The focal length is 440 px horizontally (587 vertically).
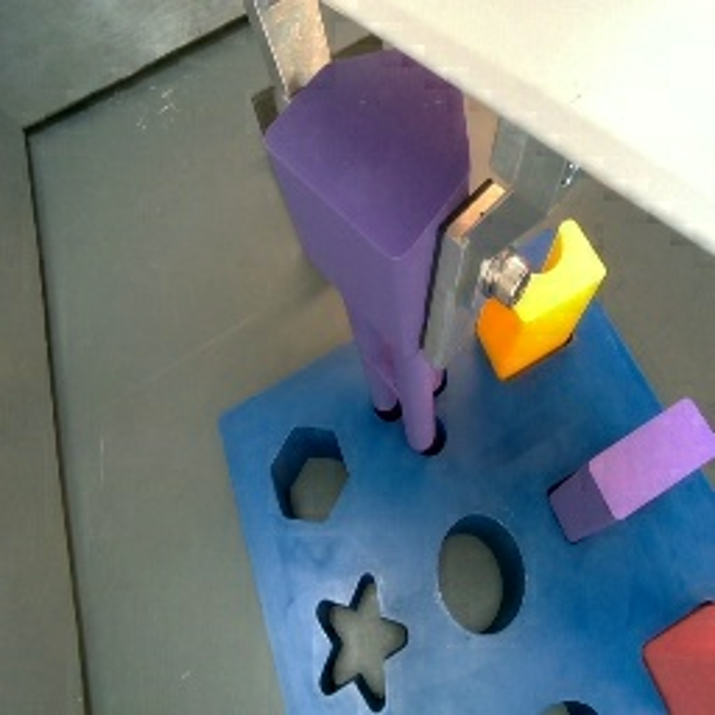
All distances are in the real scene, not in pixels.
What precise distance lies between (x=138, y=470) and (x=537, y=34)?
31.1 centimetres

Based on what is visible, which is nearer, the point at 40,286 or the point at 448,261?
the point at 448,261

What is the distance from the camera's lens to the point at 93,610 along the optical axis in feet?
0.91

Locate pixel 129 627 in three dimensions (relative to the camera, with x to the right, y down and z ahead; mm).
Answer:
(-137, 125, 271)

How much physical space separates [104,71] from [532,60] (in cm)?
47.9

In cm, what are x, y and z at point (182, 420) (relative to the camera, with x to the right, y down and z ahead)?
(-11.9, 3.2, 31.4)

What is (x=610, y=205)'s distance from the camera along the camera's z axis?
1.123 feet

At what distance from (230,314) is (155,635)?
173 mm

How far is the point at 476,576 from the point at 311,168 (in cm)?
21.1

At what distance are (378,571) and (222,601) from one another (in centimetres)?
11.1

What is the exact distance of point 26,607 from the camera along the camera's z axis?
0.839 ft

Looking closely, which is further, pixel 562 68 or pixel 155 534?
pixel 155 534

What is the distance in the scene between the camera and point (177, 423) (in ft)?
1.03

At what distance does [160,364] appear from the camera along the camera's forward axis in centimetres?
33.0

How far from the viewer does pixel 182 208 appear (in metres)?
0.38

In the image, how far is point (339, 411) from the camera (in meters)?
0.25

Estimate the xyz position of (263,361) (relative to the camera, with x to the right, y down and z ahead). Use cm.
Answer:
(-6.3, 0.1, 32.4)

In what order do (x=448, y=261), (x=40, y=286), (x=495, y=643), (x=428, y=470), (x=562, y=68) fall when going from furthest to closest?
(x=40, y=286) → (x=428, y=470) → (x=495, y=643) → (x=448, y=261) → (x=562, y=68)

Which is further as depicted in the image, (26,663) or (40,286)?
(40,286)

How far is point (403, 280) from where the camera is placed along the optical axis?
0.397 ft

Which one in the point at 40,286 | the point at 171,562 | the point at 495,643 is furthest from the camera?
the point at 40,286

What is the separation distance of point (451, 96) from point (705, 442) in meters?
0.15

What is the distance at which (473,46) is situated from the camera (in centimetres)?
7.1
